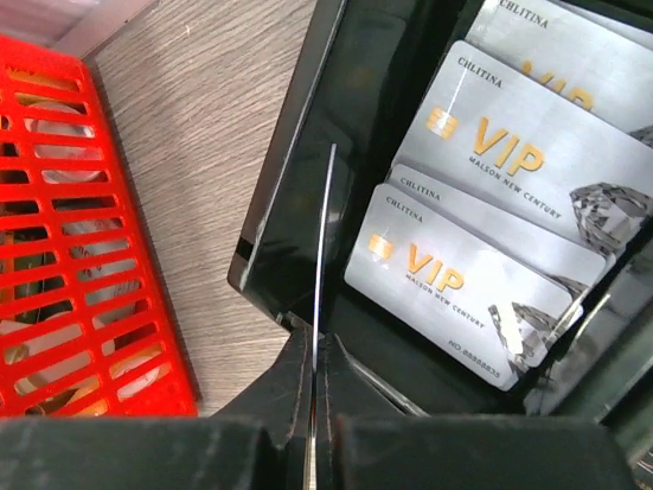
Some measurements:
Would the thin card at (642, 93) appear on the right or left if this photo were shown unmirrored?
a) right b) left

a)

Suppose the thin card at (642, 93) is dragged straight away from the greyish credit card at (492, 312). Which way does it move in the camera's view, left or right?
a) right b) left

a)

Turning the camera which way, right or left, would fail to move the greyish credit card at (492, 312) toward the centre of the frame?
a) left b) right

a)

